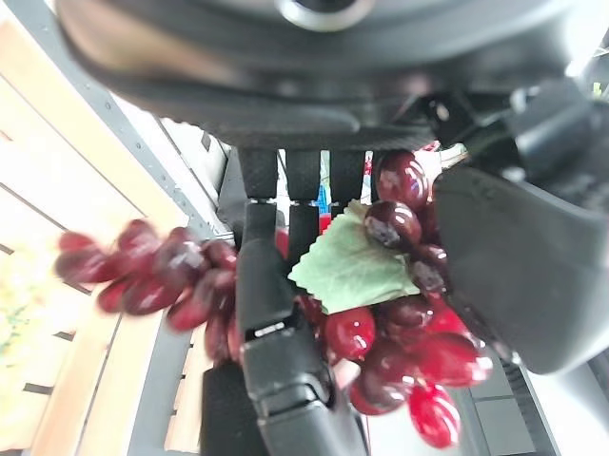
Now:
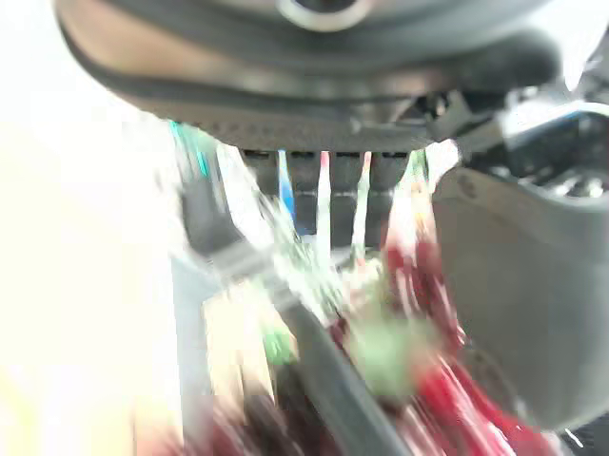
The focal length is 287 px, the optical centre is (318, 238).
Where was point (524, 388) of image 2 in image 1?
on the gripper
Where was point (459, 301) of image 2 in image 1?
on the gripper
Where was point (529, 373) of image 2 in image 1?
on the gripper
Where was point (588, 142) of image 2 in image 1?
on the gripper
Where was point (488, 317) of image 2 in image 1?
on the gripper
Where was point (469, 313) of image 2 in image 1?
on the gripper
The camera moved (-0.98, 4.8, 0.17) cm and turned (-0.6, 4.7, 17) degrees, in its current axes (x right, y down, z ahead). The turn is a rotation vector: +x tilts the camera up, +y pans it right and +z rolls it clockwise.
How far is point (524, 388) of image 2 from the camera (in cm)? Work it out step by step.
In image 1: it moves with the camera, so can't triangulate
Estimated depth ~ 7.0 cm
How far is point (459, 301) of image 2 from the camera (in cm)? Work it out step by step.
In image 1: it moves with the camera, so can't triangulate
Estimated depth ~ 7.9 cm
